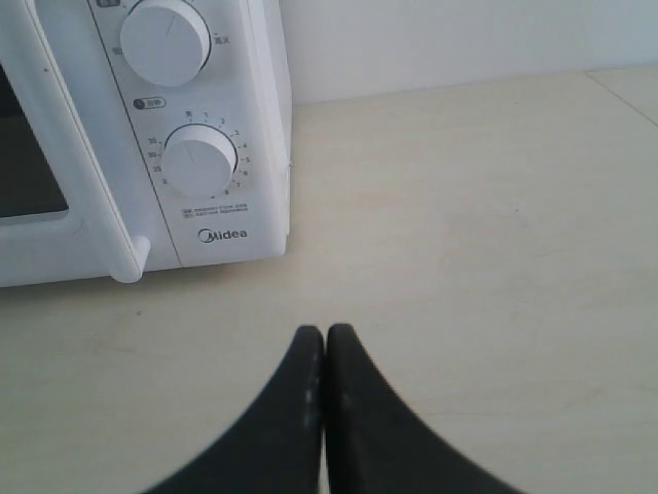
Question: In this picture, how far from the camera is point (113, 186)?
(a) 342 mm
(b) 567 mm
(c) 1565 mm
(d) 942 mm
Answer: (a) 342 mm

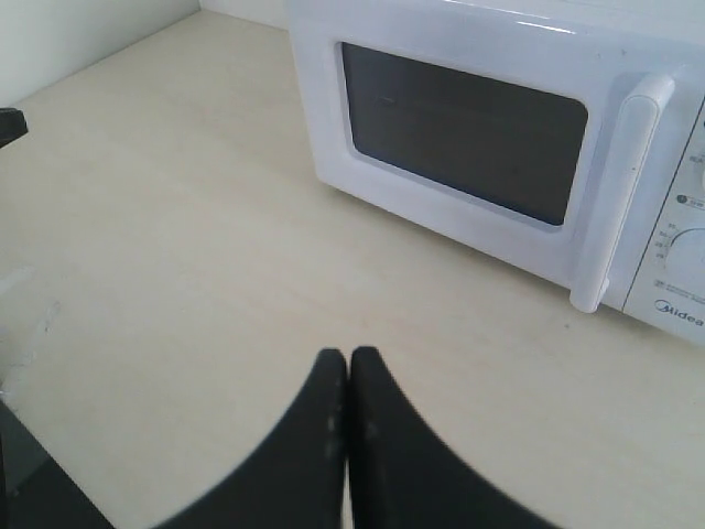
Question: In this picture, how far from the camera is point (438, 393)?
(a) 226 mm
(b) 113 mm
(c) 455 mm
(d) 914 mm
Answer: (c) 455 mm

